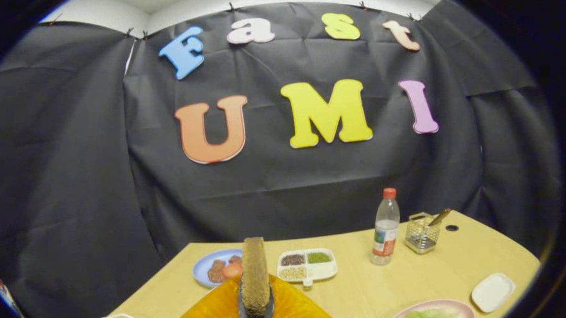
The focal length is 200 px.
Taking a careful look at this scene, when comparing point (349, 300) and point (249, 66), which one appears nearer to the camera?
point (349, 300)

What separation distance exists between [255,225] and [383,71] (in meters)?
1.029

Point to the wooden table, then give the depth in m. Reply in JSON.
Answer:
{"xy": [358, 288], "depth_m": 0.351}

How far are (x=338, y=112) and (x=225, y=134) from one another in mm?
484

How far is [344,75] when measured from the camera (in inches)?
32.46

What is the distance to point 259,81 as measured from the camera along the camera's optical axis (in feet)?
2.714

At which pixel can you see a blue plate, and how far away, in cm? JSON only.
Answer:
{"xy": [203, 263], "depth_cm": 49.7}

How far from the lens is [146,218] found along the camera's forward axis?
70.2 centimetres

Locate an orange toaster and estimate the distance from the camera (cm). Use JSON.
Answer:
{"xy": [226, 310], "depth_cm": 7.0}

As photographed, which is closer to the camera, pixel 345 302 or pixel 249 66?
pixel 345 302

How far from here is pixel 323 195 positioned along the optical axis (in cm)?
80.7

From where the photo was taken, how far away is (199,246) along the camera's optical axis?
2.214 feet

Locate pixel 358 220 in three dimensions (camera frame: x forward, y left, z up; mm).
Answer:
(811, -341, -297)

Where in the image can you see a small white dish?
[493, 292]

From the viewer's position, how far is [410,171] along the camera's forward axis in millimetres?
811

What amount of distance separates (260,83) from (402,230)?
0.891m

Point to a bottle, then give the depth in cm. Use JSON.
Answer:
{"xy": [385, 226], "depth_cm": 43.6}

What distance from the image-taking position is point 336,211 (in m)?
0.808

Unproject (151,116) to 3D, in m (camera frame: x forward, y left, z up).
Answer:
(0.733, 0.560, 0.235)

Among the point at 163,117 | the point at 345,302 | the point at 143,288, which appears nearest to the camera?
the point at 345,302

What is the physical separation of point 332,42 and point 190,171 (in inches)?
38.19

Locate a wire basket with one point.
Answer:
(421,231)

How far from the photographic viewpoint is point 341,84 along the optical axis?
82.4 centimetres
